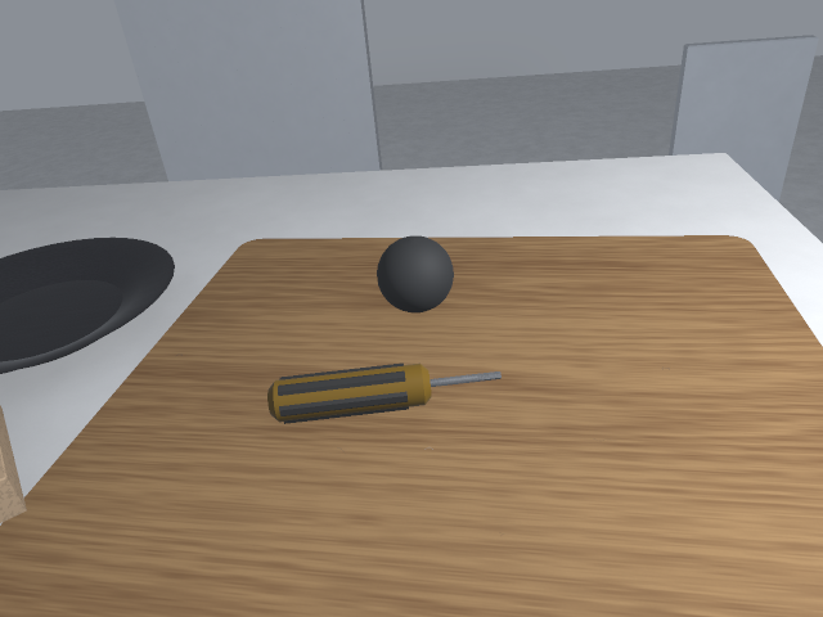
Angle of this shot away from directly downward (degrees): 58 deg
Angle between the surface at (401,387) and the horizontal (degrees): 53 deg
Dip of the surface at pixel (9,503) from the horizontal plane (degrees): 90 deg
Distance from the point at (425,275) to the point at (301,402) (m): 0.09 m
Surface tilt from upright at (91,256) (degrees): 69 deg
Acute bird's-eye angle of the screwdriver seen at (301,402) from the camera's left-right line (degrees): 5 deg
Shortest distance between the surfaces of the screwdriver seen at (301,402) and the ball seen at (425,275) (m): 0.05 m
